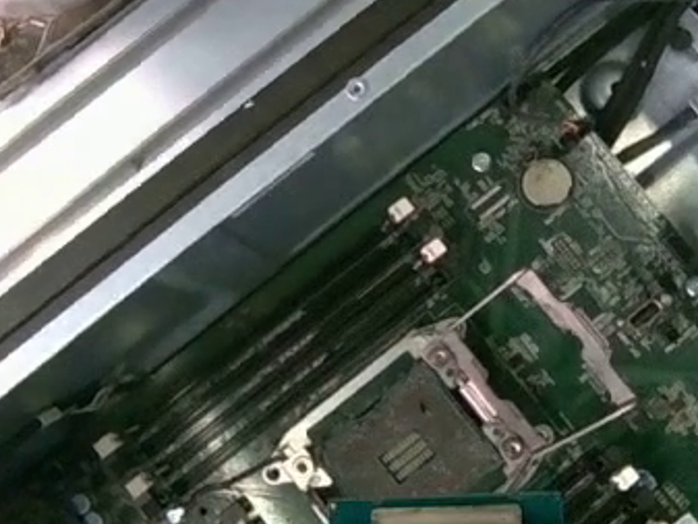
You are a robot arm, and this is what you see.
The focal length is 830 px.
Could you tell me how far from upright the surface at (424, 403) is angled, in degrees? 87
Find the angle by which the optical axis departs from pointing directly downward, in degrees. 9
